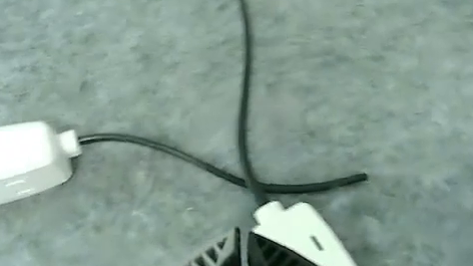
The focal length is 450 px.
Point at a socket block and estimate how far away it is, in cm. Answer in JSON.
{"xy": [16, 163], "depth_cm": 17.5}
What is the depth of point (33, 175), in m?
0.18
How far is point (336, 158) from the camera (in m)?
0.21
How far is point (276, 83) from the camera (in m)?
0.23
